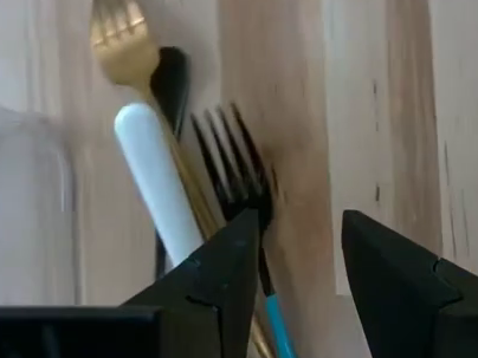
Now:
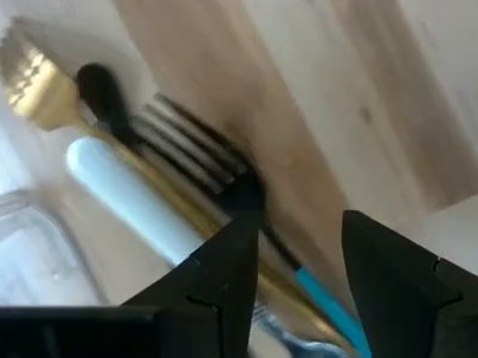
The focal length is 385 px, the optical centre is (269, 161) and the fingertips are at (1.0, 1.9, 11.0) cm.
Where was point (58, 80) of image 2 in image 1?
[145, 47]
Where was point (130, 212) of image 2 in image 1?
[146, 181]
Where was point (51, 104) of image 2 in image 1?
[129, 63]
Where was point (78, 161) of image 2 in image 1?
[124, 121]
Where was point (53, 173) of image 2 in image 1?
[88, 118]
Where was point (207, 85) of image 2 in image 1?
[265, 112]
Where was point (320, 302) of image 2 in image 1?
[274, 330]
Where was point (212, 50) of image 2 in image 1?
[281, 88]
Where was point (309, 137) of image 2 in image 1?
[327, 191]
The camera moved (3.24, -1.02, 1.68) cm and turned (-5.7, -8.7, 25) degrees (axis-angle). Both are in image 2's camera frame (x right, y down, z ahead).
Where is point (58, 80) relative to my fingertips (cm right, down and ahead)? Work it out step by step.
Same point in image 1: (145, 47)
Lens distortion: small
Without the rotation = (145, 47) rotated by (5.7, 8.7, -25) degrees = (159, 62)
Disparity in x = 159 − 58 = 101 px
Pixels from centre = 159 − 269 = -110 px
Depth = (focal length × move right − pixels from centre × move ahead) ÷ disparity = (385 × 3.24 − (-110) × 1.68) ÷ 101 = (1247.4 − (-184.8)) ÷ 101 = 1432.2 ÷ 101 = 14.2 cm
Right of the camera = (x − centre x) × depth ÷ focal length = (58 − 269) × 14.2 ÷ 385 = -7.8 cm
Down from the camera = (y − centre y) × depth ÷ focal length = (80 − 161) × 14.2 ÷ 385 = -3.0 cm
Offset = (right, down, depth) − fingertips = (-7.8, -3.0, 14.2) − (1.0, 1.9, 11.0) = (-8.8, -4.9, 3.2) cm
Is that point where the fingertips would close? no
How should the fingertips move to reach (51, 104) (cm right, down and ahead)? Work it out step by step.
Same point in image 1: (129, 63)
Lens distortion: small
Without the rotation = (129, 63) rotated by (5.7, 8.7, -25) degrees = (153, 83)
Disparity in x = 153 − 51 = 102 px
Pixels from centre = 153 − 269 = -116 px
Depth = (focal length × move right − pixels from centre × move ahead) ÷ disparity = (385 × 3.24 − (-116) × 1.68) ÷ 102 = (1247.4 − (-194.88)) ÷ 102 = 1442.28 ÷ 102 = 14.1 cm
Right of the camera = (x − centre x) × depth ÷ focal length = (51 − 269) × 14.1 ÷ 385 = -8.0 cm
Down from the camera = (y − centre y) × depth ÷ focal length = (104 − 161) × 14.1 ÷ 385 = -2.1 cm
Offset = (right, down, depth) − fingertips = (-8.0, -2.1, 14.1) − (1.0, 1.9, 11.0) = (-9.0, -4.0, 3.1) cm
Is that point where the fingertips would close? no
